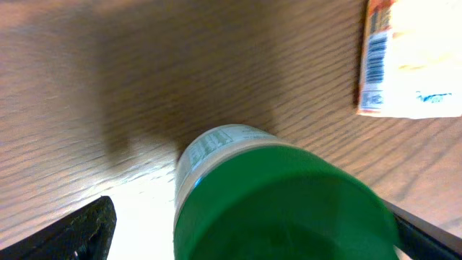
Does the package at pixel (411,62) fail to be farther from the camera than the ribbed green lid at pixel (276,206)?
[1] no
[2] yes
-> 1
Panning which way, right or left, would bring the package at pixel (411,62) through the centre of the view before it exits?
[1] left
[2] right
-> 2
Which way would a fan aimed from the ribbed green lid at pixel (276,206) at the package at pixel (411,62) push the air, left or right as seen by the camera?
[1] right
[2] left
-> 1
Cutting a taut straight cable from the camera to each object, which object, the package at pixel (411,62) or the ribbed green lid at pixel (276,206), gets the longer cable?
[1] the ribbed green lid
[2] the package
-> 2
